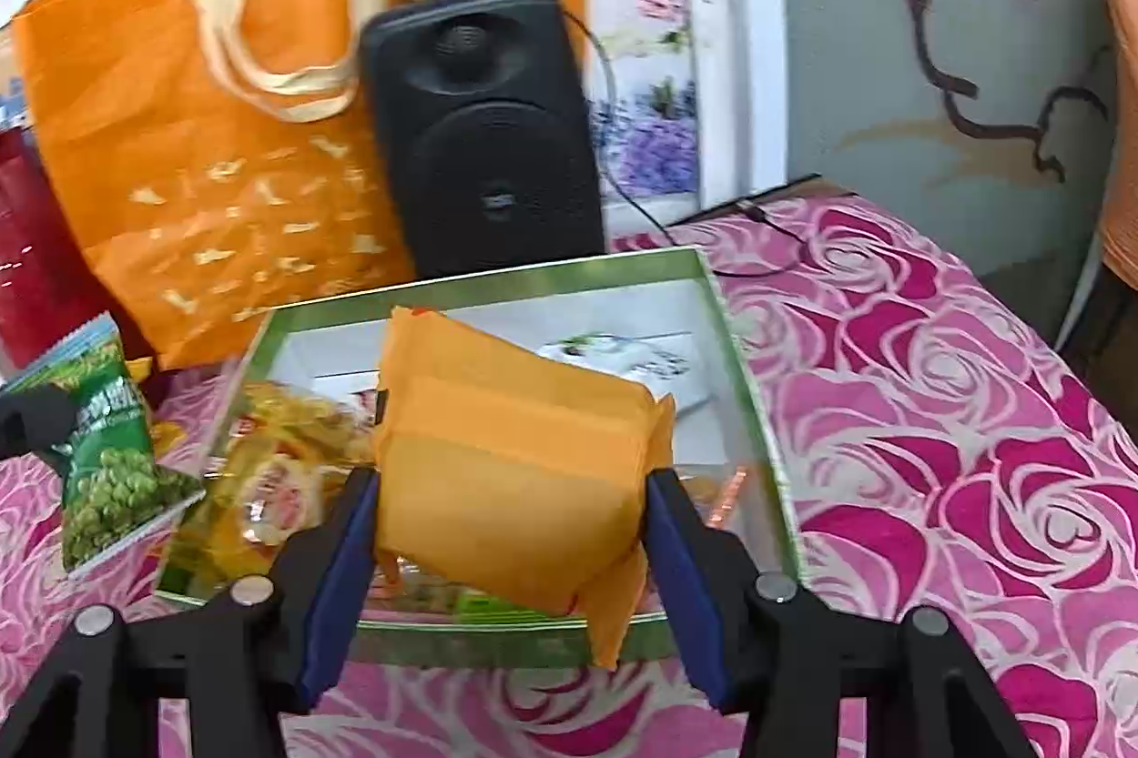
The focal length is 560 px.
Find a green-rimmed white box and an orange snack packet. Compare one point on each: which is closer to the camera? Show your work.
Green-rimmed white box: at (736, 371), depth ≈ 24.6 cm
Orange snack packet: at (517, 467), depth ≈ 11.4 cm
Comparison: 11.4 < 24.6
Closer: orange snack packet
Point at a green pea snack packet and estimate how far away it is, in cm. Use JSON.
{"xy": [112, 458], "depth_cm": 14.2}
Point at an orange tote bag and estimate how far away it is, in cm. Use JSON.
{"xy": [244, 130], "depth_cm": 34.2}
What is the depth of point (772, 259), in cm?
39.7
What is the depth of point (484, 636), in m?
0.181
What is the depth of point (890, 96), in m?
0.436
